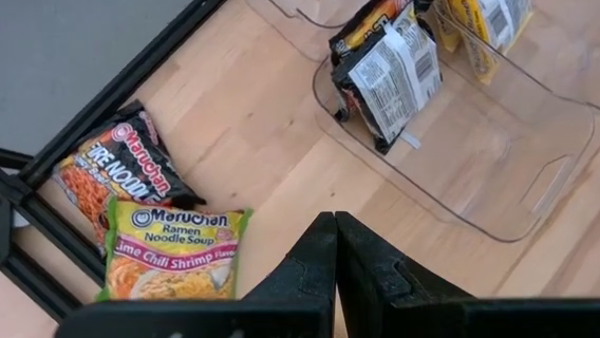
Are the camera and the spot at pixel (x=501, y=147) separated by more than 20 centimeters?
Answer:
yes
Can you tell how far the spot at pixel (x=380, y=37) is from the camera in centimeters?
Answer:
31.1 centimeters
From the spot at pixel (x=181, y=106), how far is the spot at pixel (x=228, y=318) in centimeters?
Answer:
41.6 centimeters
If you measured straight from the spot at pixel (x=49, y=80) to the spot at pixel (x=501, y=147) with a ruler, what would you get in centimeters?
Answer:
145.8 centimeters
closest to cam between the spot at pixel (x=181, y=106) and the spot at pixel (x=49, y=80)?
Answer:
the spot at pixel (x=181, y=106)
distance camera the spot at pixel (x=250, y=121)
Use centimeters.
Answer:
41.8 centimeters
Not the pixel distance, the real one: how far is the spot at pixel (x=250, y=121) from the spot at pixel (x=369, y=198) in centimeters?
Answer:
17.1 centimeters
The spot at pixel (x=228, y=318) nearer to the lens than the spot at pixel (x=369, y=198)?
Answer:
yes
